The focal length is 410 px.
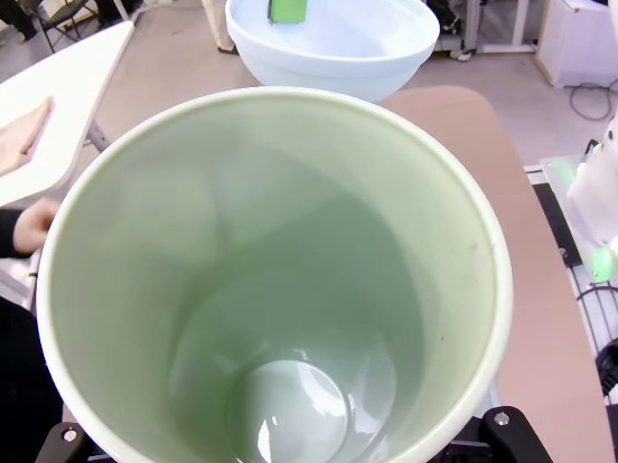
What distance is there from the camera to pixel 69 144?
2.212ft

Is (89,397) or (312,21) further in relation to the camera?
(312,21)

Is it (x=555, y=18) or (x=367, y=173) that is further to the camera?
(x=555, y=18)

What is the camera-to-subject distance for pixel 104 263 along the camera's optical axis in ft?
0.32

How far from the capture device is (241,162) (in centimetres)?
11.6

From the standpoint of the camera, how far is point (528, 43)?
1880mm

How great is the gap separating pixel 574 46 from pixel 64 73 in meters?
2.04

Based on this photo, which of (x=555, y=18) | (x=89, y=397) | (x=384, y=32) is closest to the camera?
(x=89, y=397)

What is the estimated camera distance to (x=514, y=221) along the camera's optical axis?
42.7 cm

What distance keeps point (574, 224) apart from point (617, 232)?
7.6 centimetres

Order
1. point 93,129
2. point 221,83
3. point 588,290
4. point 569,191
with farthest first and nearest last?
1. point 221,83
2. point 93,129
3. point 569,191
4. point 588,290

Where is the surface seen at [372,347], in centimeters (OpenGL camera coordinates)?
(2.4, -4.4, -15.1)

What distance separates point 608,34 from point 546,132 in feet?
2.08

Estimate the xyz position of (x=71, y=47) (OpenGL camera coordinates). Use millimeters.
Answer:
(-679, 532, -941)

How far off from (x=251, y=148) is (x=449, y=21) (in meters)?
2.07

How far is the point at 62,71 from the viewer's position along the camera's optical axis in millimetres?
868

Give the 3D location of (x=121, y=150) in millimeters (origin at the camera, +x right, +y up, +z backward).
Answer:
(-48, 21, -96)

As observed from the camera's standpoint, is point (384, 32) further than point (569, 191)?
No

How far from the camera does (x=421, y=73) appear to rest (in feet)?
6.25

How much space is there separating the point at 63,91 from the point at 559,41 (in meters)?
1.98

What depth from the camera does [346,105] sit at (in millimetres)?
105

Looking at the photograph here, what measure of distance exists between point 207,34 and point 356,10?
265.0 centimetres

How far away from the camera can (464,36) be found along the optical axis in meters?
1.79
